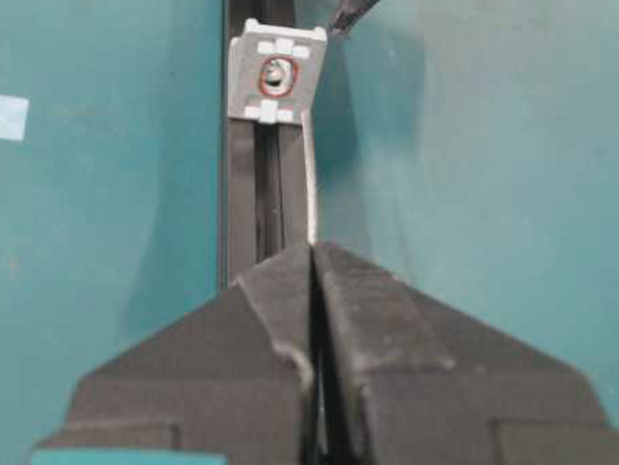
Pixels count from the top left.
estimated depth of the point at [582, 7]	36.3 cm
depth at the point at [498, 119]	30.3 cm
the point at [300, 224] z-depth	20.1 cm
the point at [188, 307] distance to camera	22.5 cm
